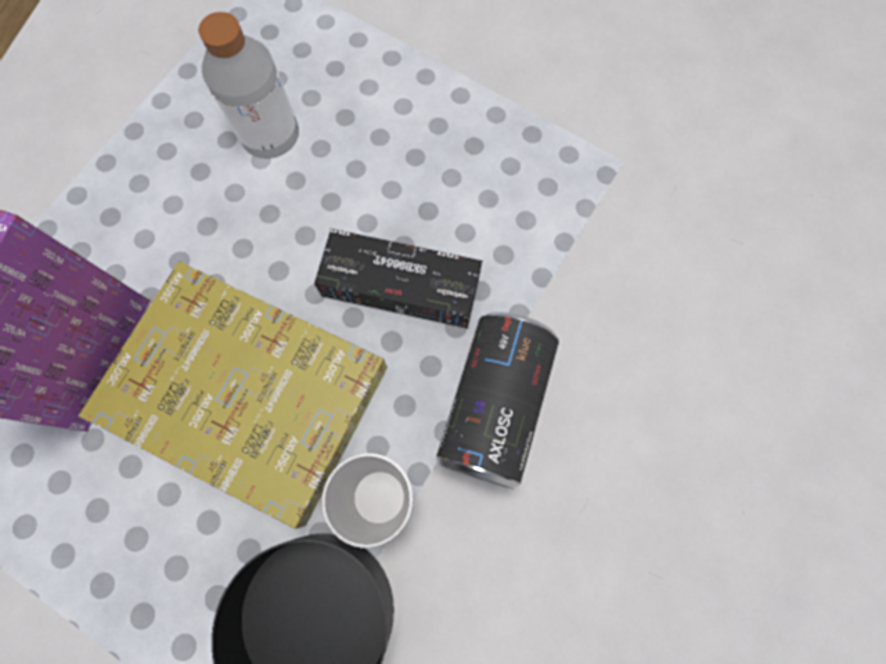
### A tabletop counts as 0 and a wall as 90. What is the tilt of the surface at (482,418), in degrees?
16

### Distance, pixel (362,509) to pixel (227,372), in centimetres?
14.9

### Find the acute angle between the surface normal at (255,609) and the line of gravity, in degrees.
0

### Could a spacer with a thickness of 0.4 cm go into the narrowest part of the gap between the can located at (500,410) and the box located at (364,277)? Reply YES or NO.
YES

